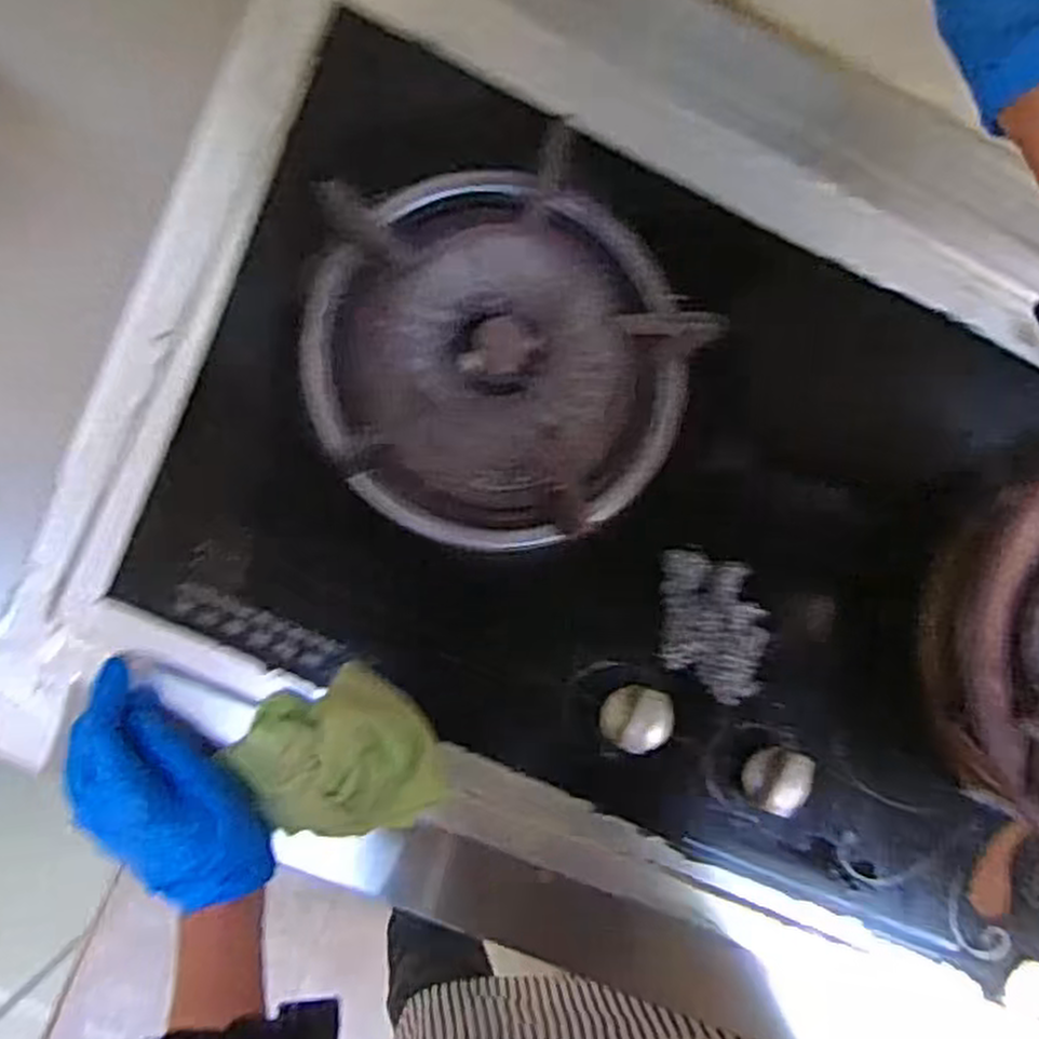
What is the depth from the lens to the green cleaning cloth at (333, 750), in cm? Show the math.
Opposite edges: (222, 753), (440, 753)
True size across the line of sight ≈ 11.8 cm
Size in the image = 440 - 222 = 218 px
Focal length ≈ 860 px
Depth = focal length · true size / size in the image = 860 · 11.8 / 218 = 46.6 cm
